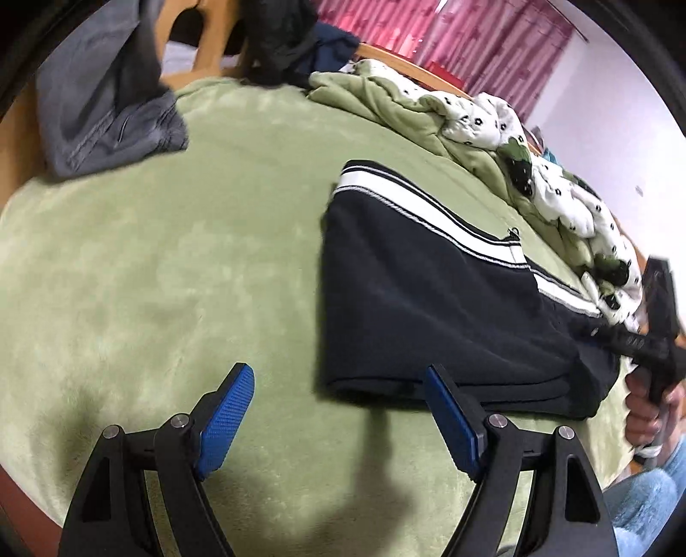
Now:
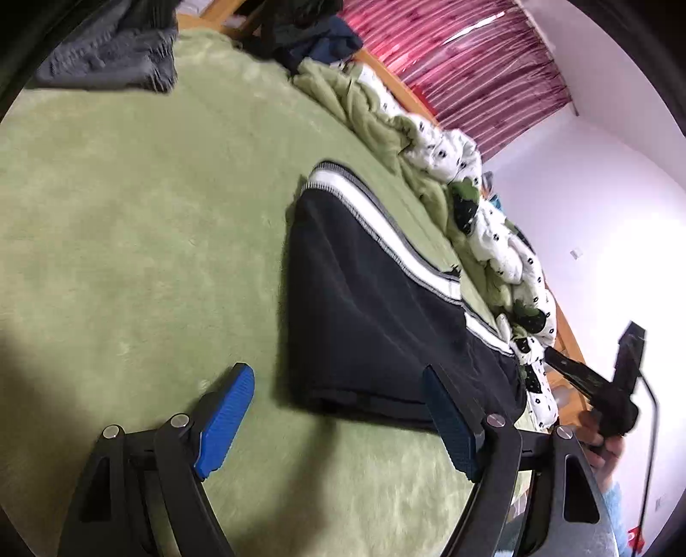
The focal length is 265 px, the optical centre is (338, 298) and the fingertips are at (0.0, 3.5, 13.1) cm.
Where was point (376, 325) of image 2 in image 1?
[418, 311]
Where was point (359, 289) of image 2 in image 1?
[401, 278]
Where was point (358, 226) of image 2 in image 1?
[396, 214]
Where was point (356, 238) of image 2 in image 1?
[394, 227]
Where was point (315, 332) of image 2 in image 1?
[344, 327]
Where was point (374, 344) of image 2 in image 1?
[417, 331]
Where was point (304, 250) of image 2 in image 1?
[333, 253]
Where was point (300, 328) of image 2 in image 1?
[334, 326]
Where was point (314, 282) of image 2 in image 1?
[342, 281]
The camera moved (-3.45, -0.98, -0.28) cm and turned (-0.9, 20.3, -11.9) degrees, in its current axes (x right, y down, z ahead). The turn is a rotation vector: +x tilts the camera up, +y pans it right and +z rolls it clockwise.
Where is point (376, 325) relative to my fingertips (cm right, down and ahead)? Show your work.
In image 1: (418, 311)
Lens distortion: small
Without the rotation = (418, 311) rotated by (0.9, -20.3, 11.9) degrees = (319, 312)
Shift in x = 319 − 376 = -57 px
Pixels from centre = 319 − 338 = -19 px
Depth = (focal length × move right − pixels from centre × move ahead) ÷ shift = (265 × (-3.45) − (-19) × (-0.28)) ÷ (-57) = (-914.25 − 5.32) ÷ (-57) = -919.57 ÷ (-57) = 16.1 cm
Right of the camera = (x − centre x) × depth ÷ focal length = (376 − 338) × 16.1 ÷ 265 = 2.3 cm
Down from the camera = (y − centre y) × depth ÷ focal length = (325 − 298) × 16.1 ÷ 265 = 1.6 cm
Offset = (right, down, depth) − fingertips = (2.3, 1.6, 16.1) − (0.0, 3.5, 13.1) = (2.3, -1.9, 3.0) cm
Between the fingers? no
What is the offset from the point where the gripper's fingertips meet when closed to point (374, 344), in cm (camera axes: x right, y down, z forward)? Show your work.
In image 1: (417, 331)
Lens distortion: small
Without the rotation = (417, 331) rotated by (0.9, -20.3, 11.9) degrees = (314, 331)
Shift in x = 314 − 374 = -60 px
Pixels from centre = 314 − 338 = -24 px
Depth = (focal length × move right − pixels from centre × move ahead) ÷ shift = (265 × (-3.45) − (-24) × (-0.28)) ÷ (-60) = (-914.25 − 6.72) ÷ (-60) = -920.97 ÷ (-60) = 15.3 cm
Right of the camera = (x − centre x) × depth ÷ focal length = (374 − 338) × 15.3 ÷ 265 = 2.1 cm
Down from the camera = (y − centre y) × depth ÷ focal length = (344 − 298) × 15.3 ÷ 265 = 2.7 cm
Offset = (right, down, depth) − fingertips = (2.1, 2.7, 15.3) − (0.0, 3.5, 13.1) = (2.1, -0.8, 2.2) cm
Between the fingers? no
